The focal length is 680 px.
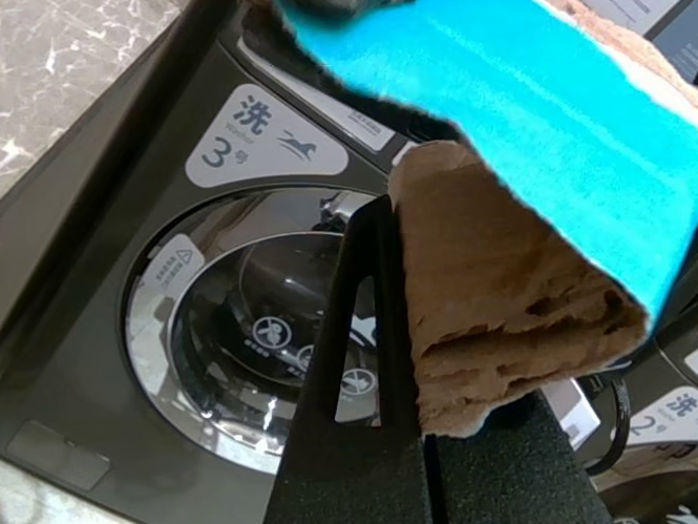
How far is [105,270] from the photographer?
0.911 meters

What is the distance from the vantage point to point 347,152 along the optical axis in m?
0.741

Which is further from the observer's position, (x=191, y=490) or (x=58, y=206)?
(x=191, y=490)

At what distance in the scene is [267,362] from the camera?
0.977 meters

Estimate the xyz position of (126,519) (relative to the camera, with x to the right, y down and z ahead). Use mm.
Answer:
(-411, 474, 1265)

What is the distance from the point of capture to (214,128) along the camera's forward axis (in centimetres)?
76.3

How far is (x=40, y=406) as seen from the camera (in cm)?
107.6

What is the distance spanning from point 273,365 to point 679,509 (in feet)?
2.079

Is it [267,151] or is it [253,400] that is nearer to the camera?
[267,151]

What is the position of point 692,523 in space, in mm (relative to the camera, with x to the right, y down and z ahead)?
(511, 389, 1030)

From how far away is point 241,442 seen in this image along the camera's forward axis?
1052mm

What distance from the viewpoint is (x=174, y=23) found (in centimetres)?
72.0

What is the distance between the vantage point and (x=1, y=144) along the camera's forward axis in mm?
466

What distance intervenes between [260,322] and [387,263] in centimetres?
84.4

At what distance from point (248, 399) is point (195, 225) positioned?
299 mm

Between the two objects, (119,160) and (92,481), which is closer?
(119,160)

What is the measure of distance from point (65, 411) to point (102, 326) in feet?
0.684
